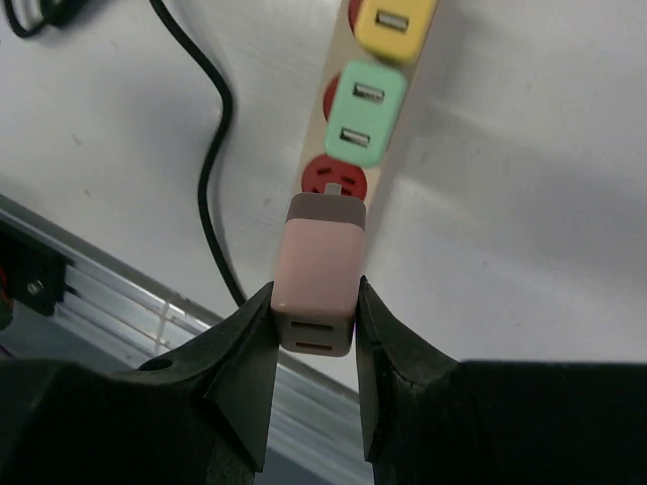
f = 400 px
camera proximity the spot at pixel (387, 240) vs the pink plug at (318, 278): the pink plug at (318, 278)
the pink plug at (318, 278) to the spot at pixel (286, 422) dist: 260 millimeters
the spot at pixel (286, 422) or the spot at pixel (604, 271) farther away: the spot at pixel (286, 422)
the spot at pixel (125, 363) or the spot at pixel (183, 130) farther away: the spot at pixel (125, 363)
